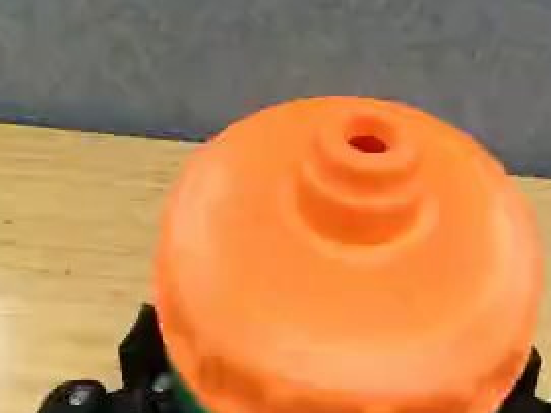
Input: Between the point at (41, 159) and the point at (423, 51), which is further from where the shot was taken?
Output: The point at (41, 159), by depth.
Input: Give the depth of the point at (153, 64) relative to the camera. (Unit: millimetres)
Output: I'd say 475 millimetres.
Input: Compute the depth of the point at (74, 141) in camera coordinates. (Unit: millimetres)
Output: That's 508 millimetres.
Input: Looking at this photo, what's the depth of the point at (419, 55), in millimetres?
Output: 424 millimetres, roughly.
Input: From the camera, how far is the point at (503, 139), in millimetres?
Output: It's 474 millimetres away.
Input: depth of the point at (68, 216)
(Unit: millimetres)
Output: 440 millimetres from the camera.
